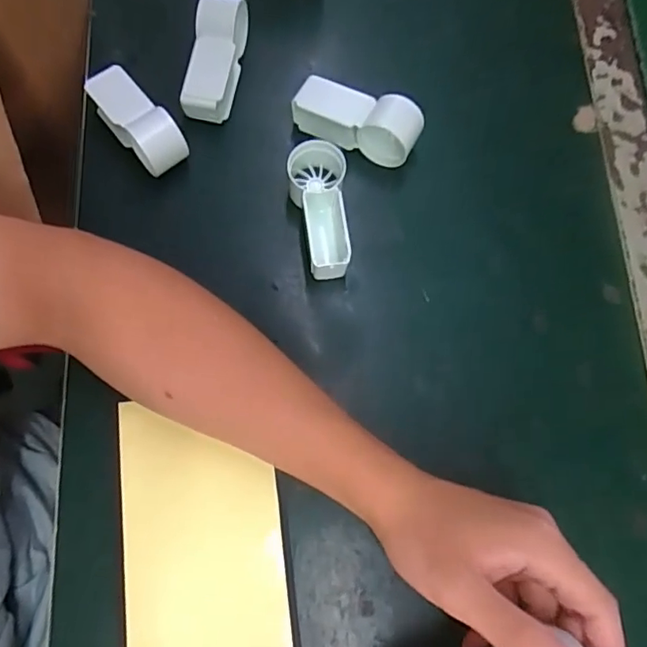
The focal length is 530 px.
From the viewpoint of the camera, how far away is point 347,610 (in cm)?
32.4

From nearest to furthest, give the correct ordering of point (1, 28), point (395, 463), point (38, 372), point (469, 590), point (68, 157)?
1. point (469, 590)
2. point (395, 463)
3. point (1, 28)
4. point (68, 157)
5. point (38, 372)

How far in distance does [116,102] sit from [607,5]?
0.402 meters

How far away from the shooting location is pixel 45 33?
1.261 ft

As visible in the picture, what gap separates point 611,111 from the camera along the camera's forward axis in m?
0.442

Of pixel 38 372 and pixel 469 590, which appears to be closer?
pixel 469 590

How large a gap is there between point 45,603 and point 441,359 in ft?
1.168

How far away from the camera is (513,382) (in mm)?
383

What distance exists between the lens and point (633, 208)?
421 mm

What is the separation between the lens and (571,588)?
0.264 metres

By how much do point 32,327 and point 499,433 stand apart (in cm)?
30.6

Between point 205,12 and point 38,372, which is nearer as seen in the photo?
point 205,12

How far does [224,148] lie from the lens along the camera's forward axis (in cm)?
41.7

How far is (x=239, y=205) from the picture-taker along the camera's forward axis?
0.406m

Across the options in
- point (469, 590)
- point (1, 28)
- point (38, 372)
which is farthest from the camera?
point (38, 372)

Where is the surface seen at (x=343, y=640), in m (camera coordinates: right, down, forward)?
(0.012, 0.194, 0.322)

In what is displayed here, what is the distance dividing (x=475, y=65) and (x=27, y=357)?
2.958 ft

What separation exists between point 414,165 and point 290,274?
0.433 ft

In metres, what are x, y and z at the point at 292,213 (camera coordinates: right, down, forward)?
(-0.025, -0.082, 0.408)

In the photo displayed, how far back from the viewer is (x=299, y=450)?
31.0cm

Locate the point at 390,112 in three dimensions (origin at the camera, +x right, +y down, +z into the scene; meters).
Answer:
(0.046, -0.148, 0.388)

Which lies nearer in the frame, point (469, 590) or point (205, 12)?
point (469, 590)

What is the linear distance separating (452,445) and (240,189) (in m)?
0.243
